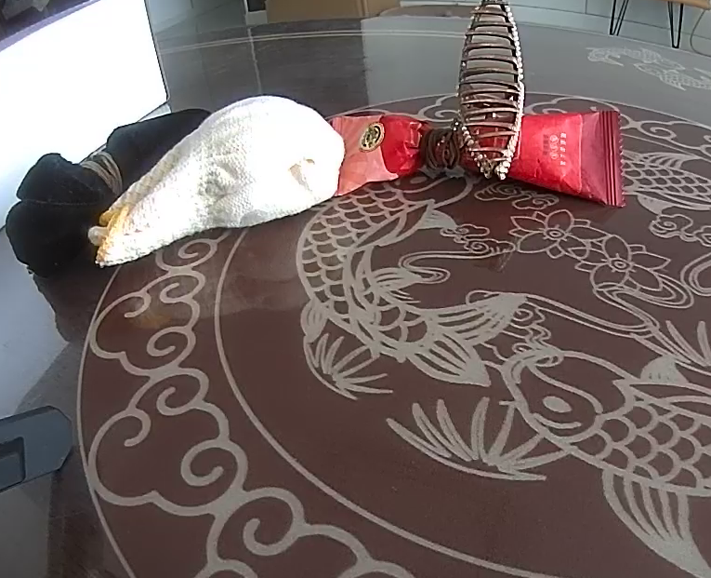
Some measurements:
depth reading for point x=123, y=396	16.6 cm
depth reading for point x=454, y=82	33.8 cm
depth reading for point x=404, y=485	12.5 cm
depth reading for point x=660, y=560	9.8 cm
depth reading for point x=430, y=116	29.3 cm
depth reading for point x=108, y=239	20.3 cm
